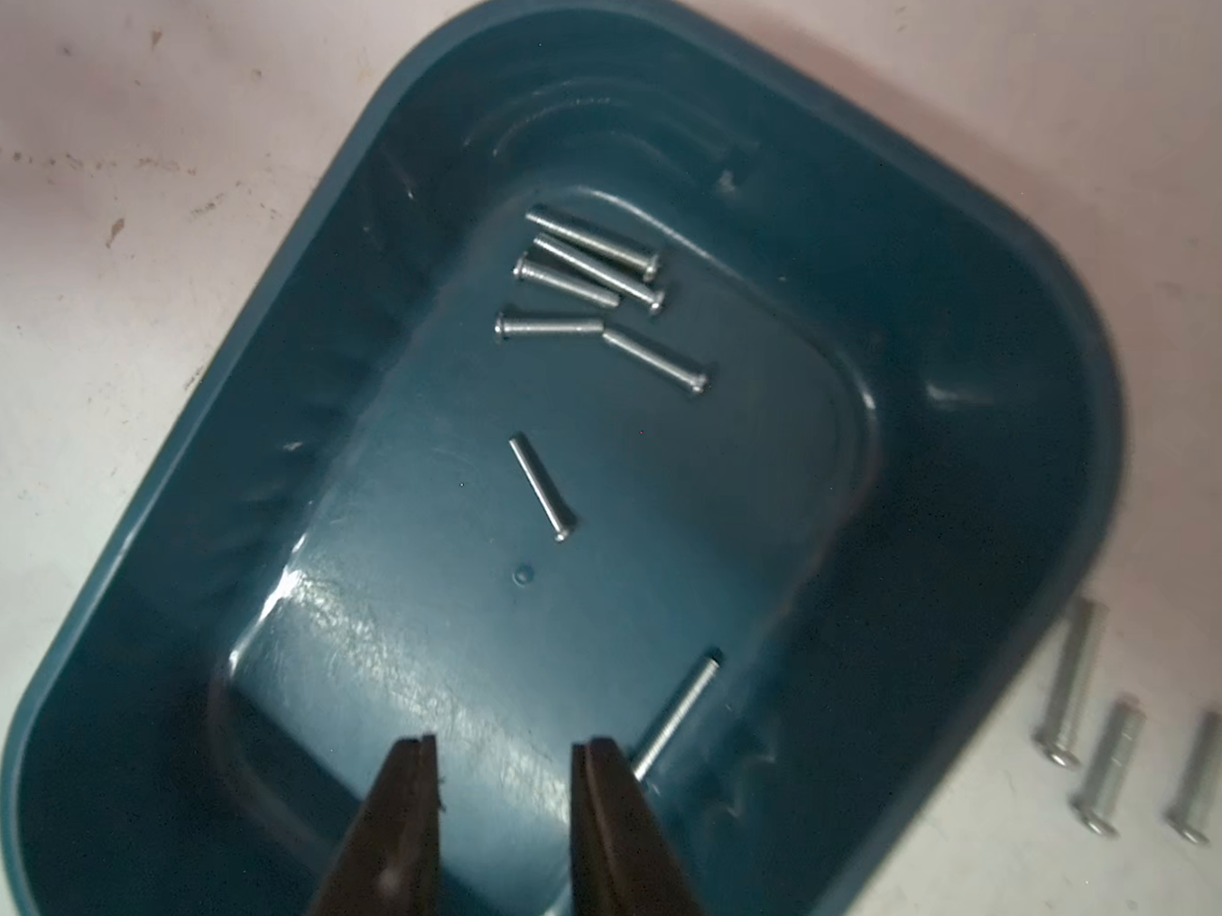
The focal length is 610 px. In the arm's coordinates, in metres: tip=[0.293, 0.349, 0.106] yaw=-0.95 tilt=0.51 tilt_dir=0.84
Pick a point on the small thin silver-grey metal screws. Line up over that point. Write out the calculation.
Small thin silver-grey metal screws: at (567, 282)
Where the gripper would land: (565, 618)
Gap right in the picture ≈ 0.000 m
Gap up in the picture ≈ 0.096 m
Picture right, in the arm's axes = (cos(yaw), sin(yaw)) = (cos(-0.95), sin(-0.95)) = (0.582, -0.813)
Picture up, in the arm's axes = (-sin(yaw), cos(yaw)) = (0.813, 0.582)
Move = gap right * picture right + gap up * picture up = 0.000 * (0.582, -0.813) + 0.096 * (0.813, 0.582) = (0.078, 0.056) m
New position = tip + move = (0.293, 0.349) + (0.078, 0.056) = (0.371, 0.405) m
Distance to move = sqrt(0.078^2 + 0.056^2) = 0.096 m
Already lined up (within 0.02 m)? 0.096 >= 0.02, so no
